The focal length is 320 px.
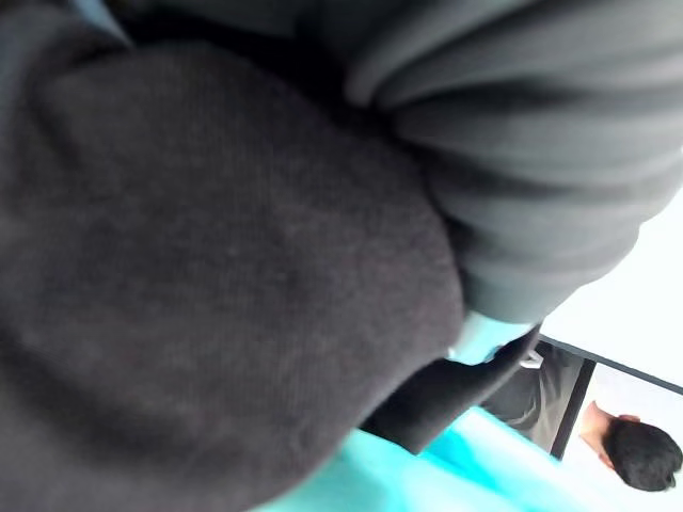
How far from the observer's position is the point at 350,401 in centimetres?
7.5

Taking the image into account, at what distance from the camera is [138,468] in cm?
6.3

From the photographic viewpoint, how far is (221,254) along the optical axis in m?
0.07

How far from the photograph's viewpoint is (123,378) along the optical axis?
0.211 ft

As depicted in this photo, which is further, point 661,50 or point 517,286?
point 517,286

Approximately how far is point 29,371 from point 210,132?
57 millimetres

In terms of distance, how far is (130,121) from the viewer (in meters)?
0.06

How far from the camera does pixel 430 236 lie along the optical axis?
0.08 metres

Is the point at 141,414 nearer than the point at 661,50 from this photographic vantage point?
No

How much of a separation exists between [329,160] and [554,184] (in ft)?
0.16

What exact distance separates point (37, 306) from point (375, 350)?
6.7cm

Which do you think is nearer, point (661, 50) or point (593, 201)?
point (661, 50)

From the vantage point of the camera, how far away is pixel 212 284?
65 mm

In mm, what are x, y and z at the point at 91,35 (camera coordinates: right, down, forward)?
(-56, -50, 69)

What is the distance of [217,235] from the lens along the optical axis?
66 mm

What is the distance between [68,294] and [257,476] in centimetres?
5.3

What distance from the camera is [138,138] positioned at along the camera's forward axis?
6.3 cm

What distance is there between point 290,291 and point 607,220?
0.226 feet

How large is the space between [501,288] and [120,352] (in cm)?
8.7

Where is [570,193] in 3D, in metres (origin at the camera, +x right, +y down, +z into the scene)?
(0.043, -0.014, 0.064)

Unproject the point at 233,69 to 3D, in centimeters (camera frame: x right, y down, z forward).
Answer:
(-2.3, -3.8, 6.3)
